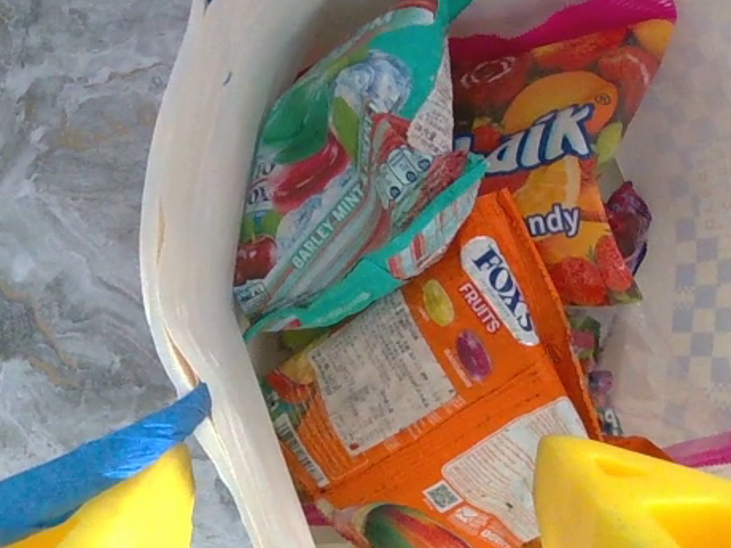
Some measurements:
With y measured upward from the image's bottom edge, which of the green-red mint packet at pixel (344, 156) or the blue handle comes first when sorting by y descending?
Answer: The green-red mint packet.
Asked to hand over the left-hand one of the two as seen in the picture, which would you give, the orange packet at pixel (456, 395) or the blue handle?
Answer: The blue handle.
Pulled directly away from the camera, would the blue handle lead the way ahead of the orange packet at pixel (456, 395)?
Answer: No.
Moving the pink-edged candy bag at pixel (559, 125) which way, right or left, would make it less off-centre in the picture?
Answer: Left.
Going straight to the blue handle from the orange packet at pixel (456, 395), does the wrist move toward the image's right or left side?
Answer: Left.
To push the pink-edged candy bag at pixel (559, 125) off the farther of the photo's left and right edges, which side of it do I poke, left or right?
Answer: Right.
